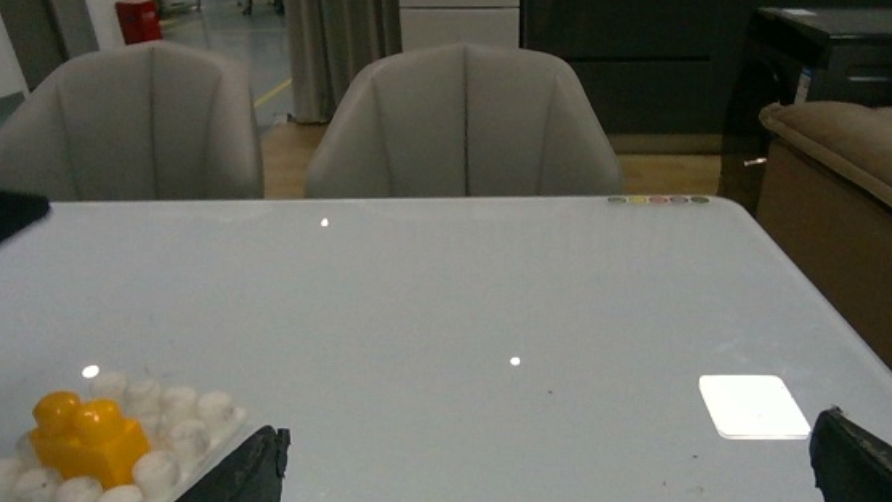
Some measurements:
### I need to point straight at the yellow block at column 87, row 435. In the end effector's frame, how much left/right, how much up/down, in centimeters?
left: 25.2 cm, down: 21.2 cm

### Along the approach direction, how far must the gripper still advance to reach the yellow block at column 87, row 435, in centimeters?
~22.6 cm

